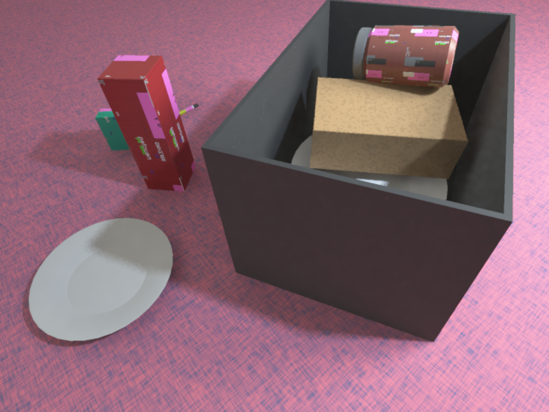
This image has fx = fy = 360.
Operator: In this picture, how far from the camera is the box at (149,119)?
(A) 20.1 inches (B) 40.3 inches
Robot: A
Operator: Tell me the distance from the camera to the jar at (405,54).
(A) 33.9 inches (B) 17.8 inches
Robot: B
Operator: What is the true 3D distance from the jar at (405,54) to the plate at (100,279)?
(A) 30.7 inches (B) 19.7 inches (C) 12.6 inches
Robot: B
Operator: Going by depth from the camera, is the surface at (337,207) the nearer one relative to the plate at (100,279)?
(A) Yes (B) No
Robot: A
Operator: Which object, the surface at (388,202) or the surface at (33,34), has more distance to the camera?
(A) the surface at (33,34) (B) the surface at (388,202)
Robot: A
Operator: Work out how far the box at (149,119) is from the surface at (337,207).
(A) 12.7 inches (B) 5.1 inches (C) 3.3 inches (D) 8.1 inches
Robot: A
Operator: Which is the more distant of the surface at (429,147) and the surface at (206,177)?
(A) the surface at (429,147) (B) the surface at (206,177)
Robot: B
